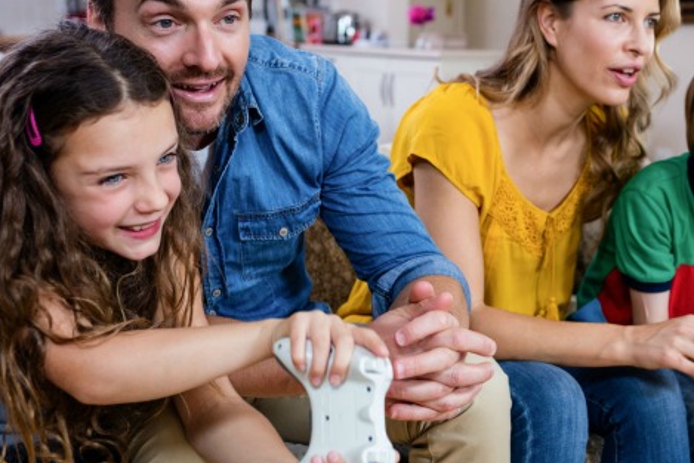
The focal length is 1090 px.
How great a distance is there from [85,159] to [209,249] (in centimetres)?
35

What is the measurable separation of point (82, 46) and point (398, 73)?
14.2 feet

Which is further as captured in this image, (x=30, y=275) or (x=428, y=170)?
(x=428, y=170)

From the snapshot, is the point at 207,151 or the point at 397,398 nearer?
the point at 397,398

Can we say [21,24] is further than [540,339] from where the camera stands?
Yes

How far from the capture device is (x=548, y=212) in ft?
5.85

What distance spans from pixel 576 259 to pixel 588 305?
17cm

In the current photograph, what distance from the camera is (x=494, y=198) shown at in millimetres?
1741

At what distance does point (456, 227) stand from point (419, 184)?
0.33ft

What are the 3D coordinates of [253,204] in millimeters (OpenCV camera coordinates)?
(-128, -37, 1525)

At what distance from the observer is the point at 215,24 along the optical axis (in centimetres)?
143

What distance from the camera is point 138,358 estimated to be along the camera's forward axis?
116cm

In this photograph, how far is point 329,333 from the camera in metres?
1.06

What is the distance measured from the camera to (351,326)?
3.63 ft

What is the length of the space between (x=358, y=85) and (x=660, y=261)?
168 inches

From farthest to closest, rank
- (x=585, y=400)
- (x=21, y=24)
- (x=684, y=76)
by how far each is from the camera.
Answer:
(x=21, y=24) > (x=684, y=76) > (x=585, y=400)

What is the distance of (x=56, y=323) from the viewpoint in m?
1.18

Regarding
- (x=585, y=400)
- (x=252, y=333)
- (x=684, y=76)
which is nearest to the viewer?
(x=252, y=333)

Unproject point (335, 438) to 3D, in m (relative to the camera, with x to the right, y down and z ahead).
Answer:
(-0.01, 0.21, 1.10)

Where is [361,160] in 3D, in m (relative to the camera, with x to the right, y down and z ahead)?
(0.02, -0.10, 1.59)

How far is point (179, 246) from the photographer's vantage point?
1333 mm

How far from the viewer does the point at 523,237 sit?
69.2 inches

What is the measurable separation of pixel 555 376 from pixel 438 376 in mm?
268
